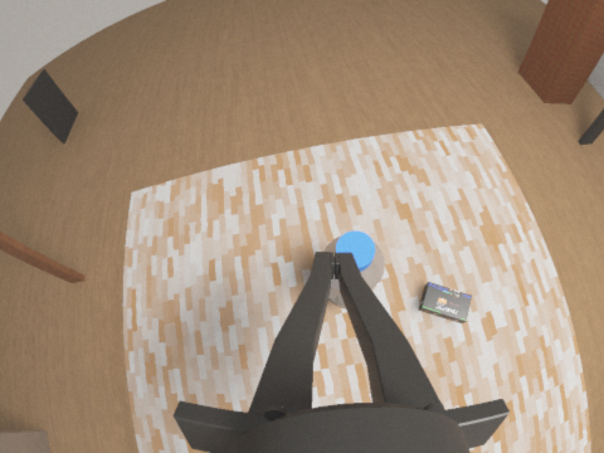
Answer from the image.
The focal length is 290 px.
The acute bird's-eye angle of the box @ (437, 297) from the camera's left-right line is 23°.
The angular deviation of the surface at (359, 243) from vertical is 90°.
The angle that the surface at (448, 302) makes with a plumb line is 90°.
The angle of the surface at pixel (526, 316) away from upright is 90°.
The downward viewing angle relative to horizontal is 64°.
